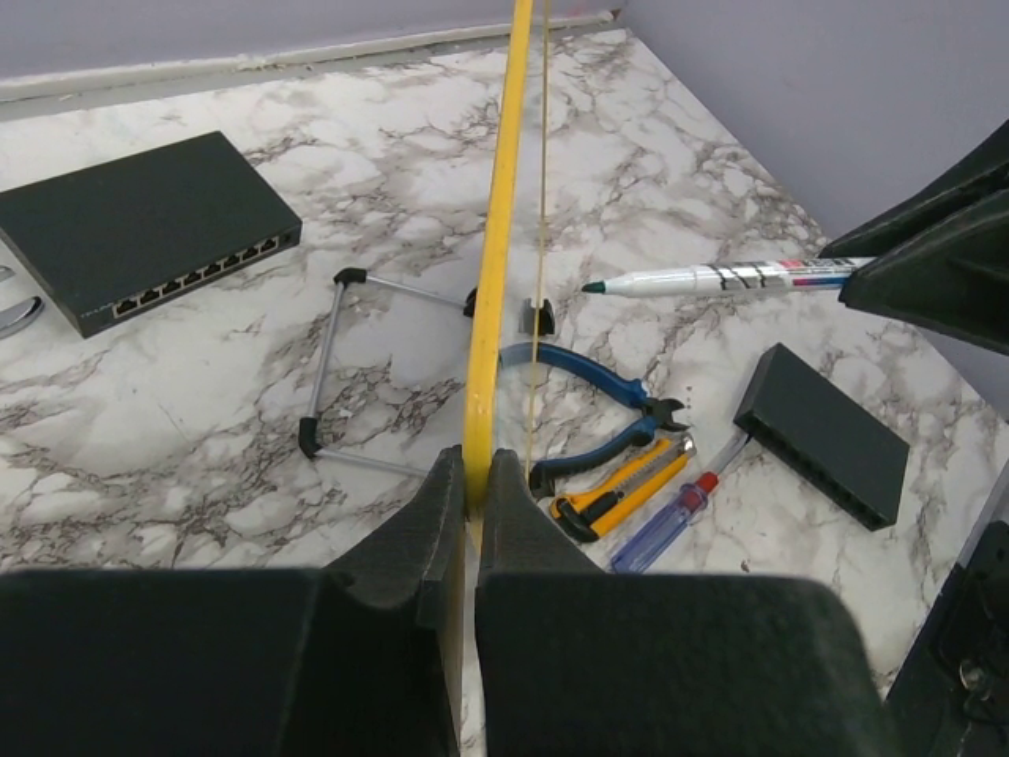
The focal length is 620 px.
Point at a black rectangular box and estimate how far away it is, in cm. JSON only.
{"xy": [117, 237], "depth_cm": 38.9}
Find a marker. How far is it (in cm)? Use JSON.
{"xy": [716, 279], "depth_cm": 18.5}
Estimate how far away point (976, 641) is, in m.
0.510
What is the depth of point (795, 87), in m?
0.749
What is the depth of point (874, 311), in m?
0.208
